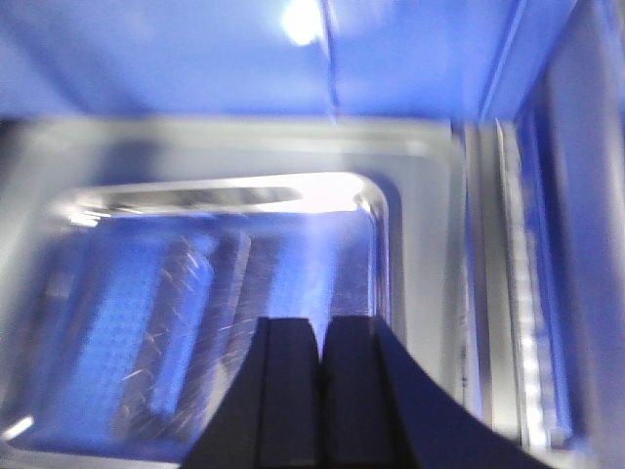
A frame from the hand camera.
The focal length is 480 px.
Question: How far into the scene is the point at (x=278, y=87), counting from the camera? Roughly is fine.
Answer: 32 cm.

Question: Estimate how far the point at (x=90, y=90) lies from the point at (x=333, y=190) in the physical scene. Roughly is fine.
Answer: 21 cm.

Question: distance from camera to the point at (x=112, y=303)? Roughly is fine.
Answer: 32 cm.

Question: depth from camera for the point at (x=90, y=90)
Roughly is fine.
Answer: 38 cm.

